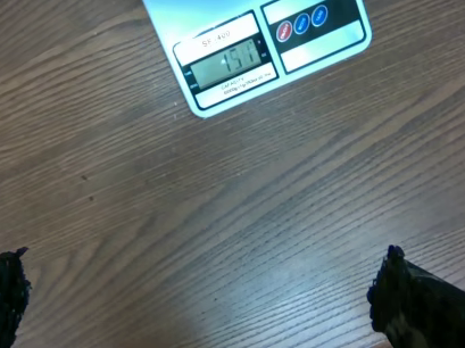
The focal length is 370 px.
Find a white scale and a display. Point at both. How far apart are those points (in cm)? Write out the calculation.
White scale: pixel (255, 27), depth ≈ 28.2 cm
Display: pixel (237, 58), depth ≈ 28.8 cm
Gap across the image ≈ 2.6 cm
Depth gap = 28.8 − 28.2 = 0.6 cm
Total distance = √(gap across the image² + depth gap²) = √(2.6² + 0.6²) = 2.7 cm
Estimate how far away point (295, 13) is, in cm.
28.0
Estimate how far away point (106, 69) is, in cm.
30.9
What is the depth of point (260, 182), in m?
0.317
